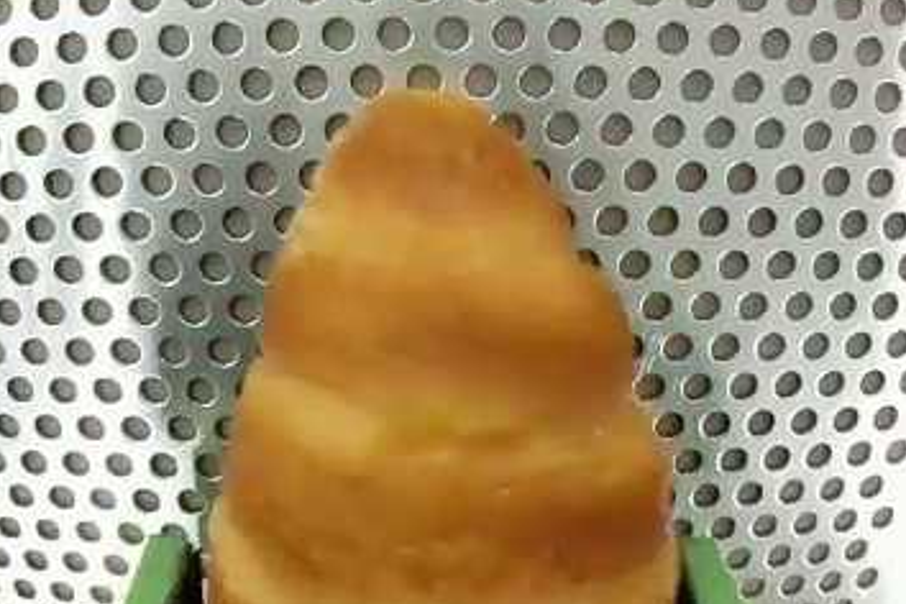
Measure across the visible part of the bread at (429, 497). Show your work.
Actual size ~ 5.8 cm
Edge pixels: (228, 453), (673, 552)
Apparent size = sqrt((673 - 228)**2 + (552 - 453)**2) = 456 px
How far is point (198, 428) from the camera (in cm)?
15.1
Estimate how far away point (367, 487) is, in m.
0.101
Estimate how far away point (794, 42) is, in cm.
13.0
